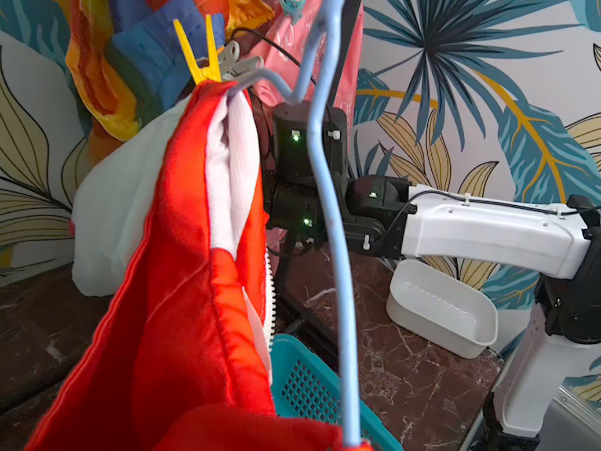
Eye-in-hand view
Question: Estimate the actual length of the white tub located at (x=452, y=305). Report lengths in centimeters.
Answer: 25.7 centimeters

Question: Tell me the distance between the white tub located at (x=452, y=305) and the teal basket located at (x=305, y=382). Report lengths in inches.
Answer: 18.0 inches

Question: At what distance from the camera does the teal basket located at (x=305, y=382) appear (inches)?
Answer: 24.1 inches

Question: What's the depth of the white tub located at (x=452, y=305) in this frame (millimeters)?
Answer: 937 millimeters

